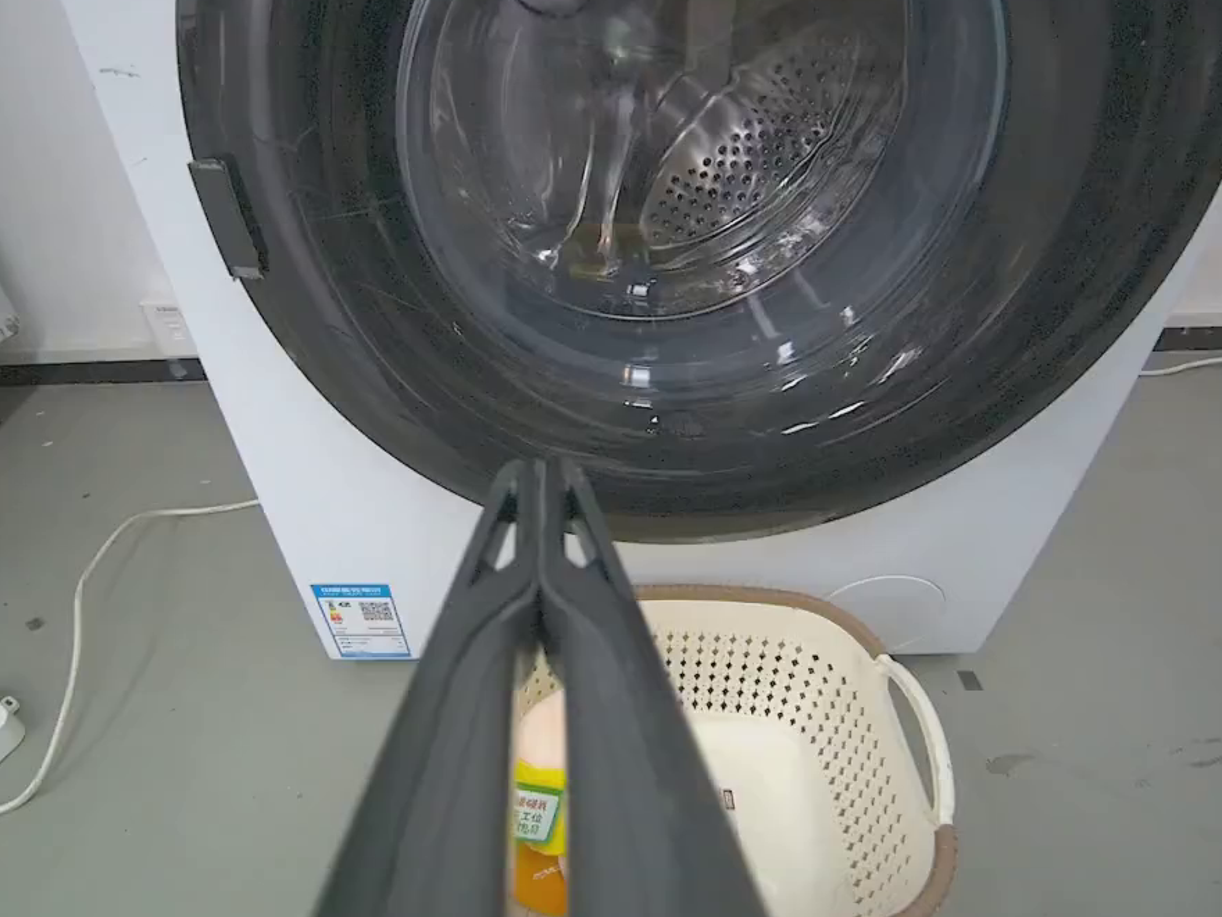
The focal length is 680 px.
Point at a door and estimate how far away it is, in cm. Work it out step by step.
Location: (1064, 235)
Opposite edges: (222, 250), (1182, 250)
Size in pixels = 1182 - 222 = 960 px
Actual size ≈ 47.5 cm
Distance = focal length * actual size / size in pixels = 680 * 47.5 / 960 = 33.6 cm
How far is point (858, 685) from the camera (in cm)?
49.8
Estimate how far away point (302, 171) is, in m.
0.341
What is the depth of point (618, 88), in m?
0.365
